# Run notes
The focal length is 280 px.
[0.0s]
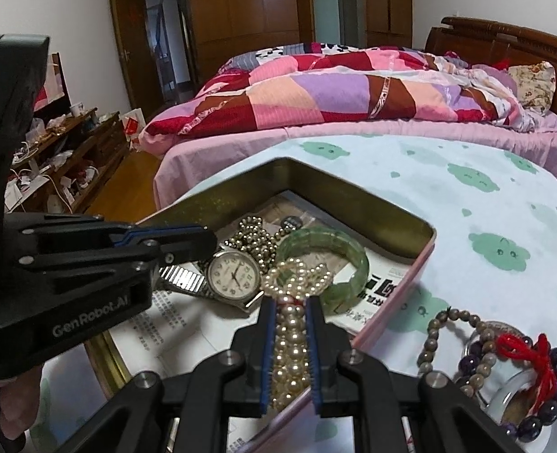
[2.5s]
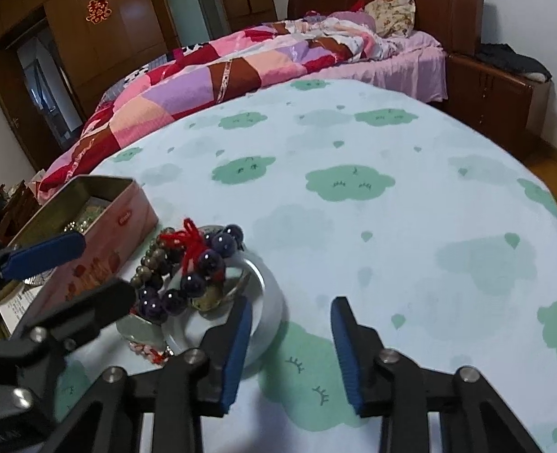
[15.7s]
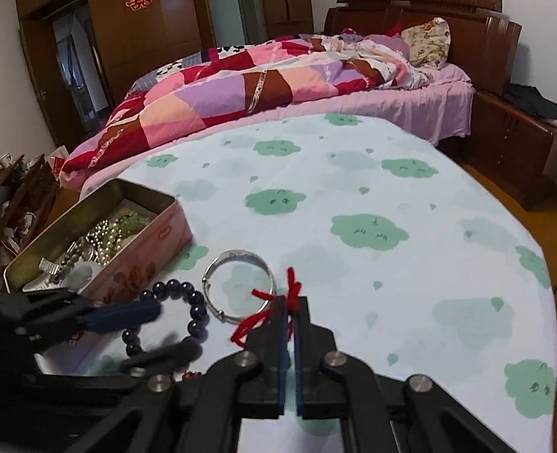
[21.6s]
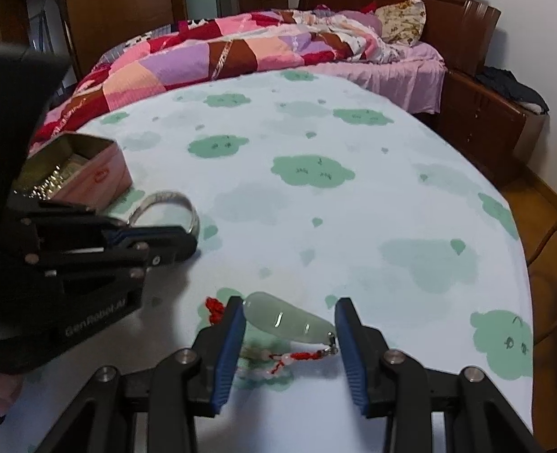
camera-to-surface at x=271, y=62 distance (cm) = 90.2
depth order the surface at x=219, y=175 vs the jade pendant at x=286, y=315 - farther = surface at x=219, y=175
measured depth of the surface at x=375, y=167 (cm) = 22.2
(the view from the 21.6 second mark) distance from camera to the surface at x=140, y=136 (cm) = 30.2
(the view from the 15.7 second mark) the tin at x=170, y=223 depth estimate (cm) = 24.0
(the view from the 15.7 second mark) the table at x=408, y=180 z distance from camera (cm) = 27.9
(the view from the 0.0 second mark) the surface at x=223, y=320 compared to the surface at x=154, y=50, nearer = surface at x=223, y=320
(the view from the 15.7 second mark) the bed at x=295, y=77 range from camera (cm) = 97.5
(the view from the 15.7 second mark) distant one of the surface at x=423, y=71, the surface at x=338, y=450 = surface at x=423, y=71
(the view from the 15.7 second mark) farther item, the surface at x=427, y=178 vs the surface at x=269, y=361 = surface at x=427, y=178
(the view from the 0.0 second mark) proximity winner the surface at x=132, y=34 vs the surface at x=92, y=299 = surface at x=92, y=299
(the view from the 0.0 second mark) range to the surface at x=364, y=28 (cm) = 242.1
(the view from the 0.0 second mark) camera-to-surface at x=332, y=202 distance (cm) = 21.8
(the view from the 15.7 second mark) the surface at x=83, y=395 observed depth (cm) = 8.5
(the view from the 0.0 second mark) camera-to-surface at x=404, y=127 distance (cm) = 79.2
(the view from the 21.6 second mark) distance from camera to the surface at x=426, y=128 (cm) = 26.7
